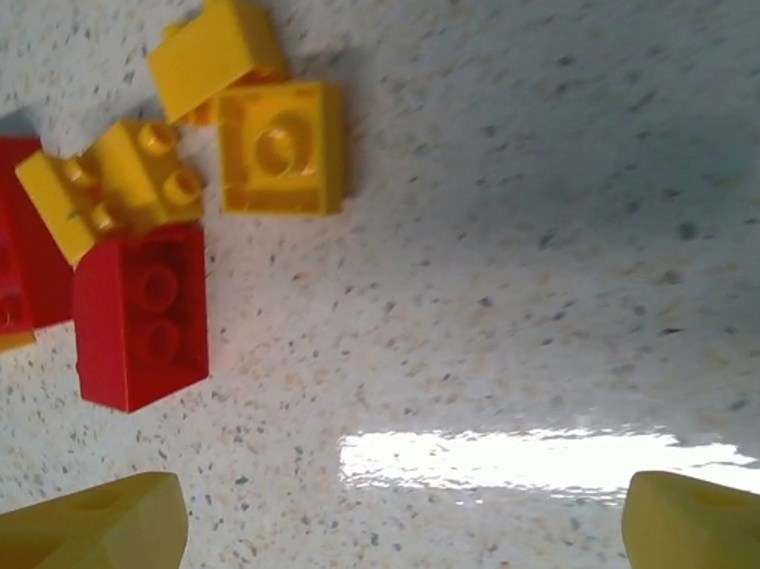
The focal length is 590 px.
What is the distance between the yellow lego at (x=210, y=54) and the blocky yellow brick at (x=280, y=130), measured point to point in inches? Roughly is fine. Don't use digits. one inch
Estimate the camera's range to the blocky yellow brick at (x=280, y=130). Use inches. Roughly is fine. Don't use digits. six inches
